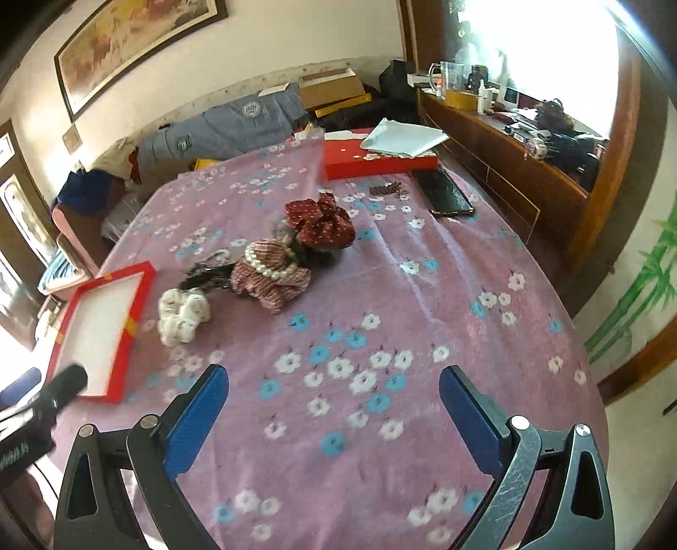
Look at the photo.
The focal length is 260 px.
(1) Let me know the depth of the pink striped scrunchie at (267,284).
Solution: 29.1 cm
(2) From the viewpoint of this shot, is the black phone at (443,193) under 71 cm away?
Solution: Yes
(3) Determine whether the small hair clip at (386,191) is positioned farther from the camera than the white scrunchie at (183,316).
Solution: Yes
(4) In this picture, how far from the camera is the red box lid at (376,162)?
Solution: 46.8 cm
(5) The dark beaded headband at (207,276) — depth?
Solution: 34.7 cm
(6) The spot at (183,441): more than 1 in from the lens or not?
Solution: Yes
